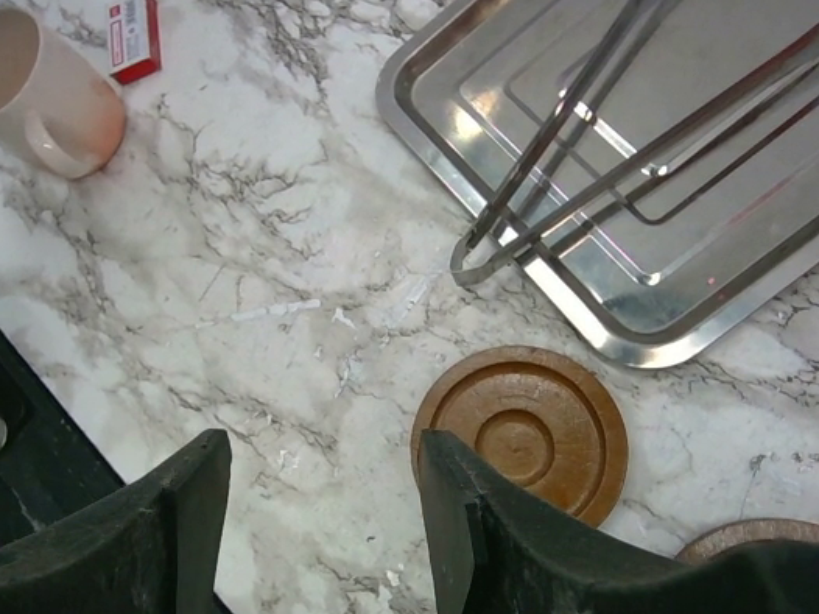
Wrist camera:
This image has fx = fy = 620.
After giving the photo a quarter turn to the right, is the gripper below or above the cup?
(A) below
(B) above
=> A
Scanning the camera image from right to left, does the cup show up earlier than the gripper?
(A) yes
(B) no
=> B
